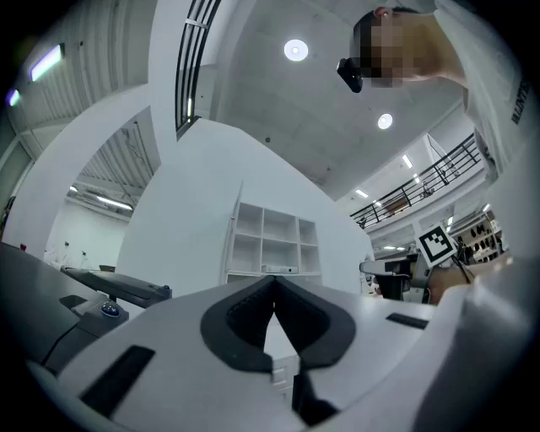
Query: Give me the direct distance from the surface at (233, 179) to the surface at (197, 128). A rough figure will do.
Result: 1.3 m
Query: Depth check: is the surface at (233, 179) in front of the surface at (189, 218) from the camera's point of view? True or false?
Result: false
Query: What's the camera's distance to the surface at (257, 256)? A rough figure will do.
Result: 1.1 m
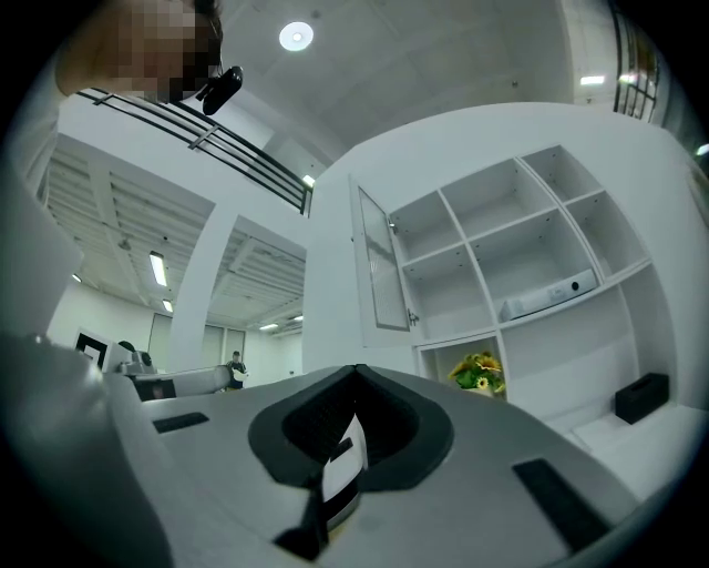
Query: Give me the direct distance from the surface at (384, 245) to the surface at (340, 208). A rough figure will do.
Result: 1.2 m
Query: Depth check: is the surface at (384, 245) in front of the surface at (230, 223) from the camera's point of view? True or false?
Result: true
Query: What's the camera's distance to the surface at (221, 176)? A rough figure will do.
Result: 1.1 m
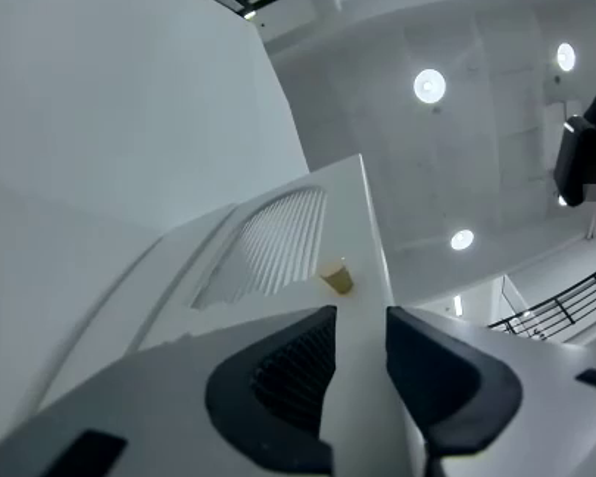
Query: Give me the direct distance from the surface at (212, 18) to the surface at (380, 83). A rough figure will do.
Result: 3.6 m
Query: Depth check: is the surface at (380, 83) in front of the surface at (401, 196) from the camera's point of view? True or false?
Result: true
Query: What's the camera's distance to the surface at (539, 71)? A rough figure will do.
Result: 2.0 m
